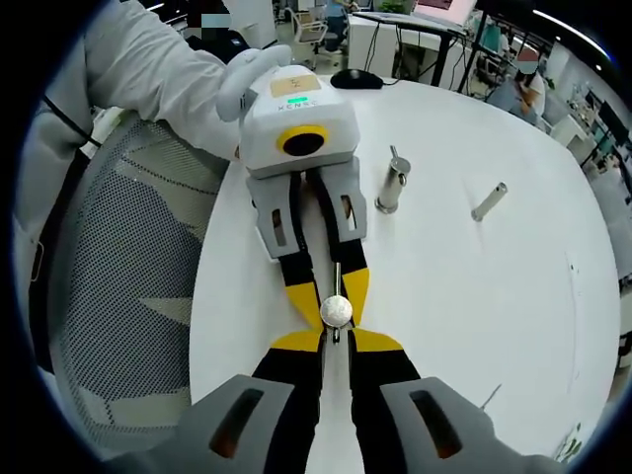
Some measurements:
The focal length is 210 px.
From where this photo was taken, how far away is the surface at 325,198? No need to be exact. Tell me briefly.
I'd say 16 cm.

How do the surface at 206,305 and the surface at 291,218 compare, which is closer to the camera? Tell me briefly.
The surface at 291,218 is nearer.

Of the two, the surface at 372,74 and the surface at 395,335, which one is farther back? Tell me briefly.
The surface at 372,74 is more distant.

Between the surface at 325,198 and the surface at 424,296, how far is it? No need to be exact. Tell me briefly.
roughly 13 cm

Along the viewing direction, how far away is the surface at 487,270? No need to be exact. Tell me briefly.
Around 19 cm.

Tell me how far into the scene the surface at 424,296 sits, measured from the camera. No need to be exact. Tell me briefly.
The surface at 424,296 sits about 18 cm away.

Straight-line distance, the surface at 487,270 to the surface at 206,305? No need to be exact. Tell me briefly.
Looks like 31 cm.

